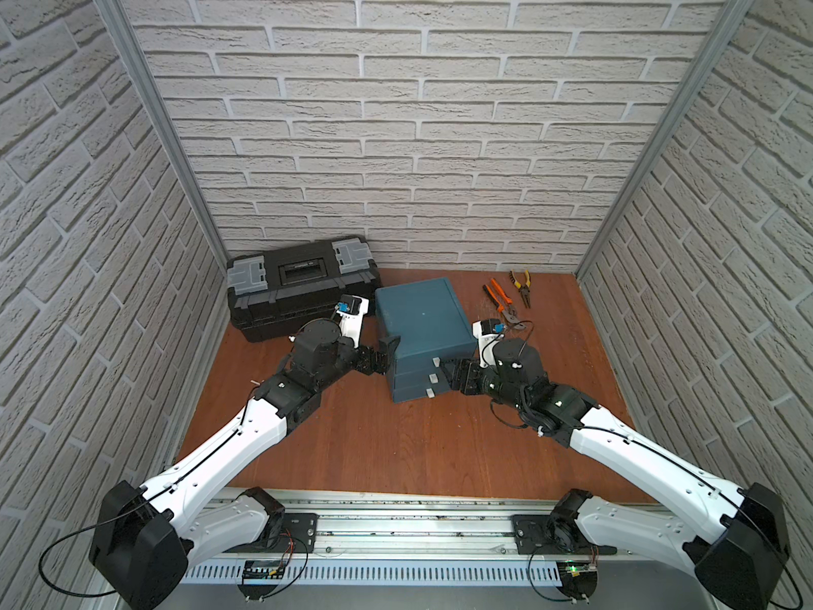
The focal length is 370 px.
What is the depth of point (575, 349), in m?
1.051
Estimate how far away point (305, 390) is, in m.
0.581
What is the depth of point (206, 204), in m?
1.058
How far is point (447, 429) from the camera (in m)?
0.901
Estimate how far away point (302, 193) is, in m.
1.046
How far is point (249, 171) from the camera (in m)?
0.993
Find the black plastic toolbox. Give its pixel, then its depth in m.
(280, 294), 0.942 m
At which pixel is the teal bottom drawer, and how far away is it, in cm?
(427, 390), 92.3 cm
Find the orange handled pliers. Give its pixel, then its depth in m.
(511, 315), 1.117 m
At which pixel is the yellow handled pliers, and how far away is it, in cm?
(524, 288), 118.8 cm
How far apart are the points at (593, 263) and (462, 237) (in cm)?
44.1
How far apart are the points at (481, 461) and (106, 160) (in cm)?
100.8
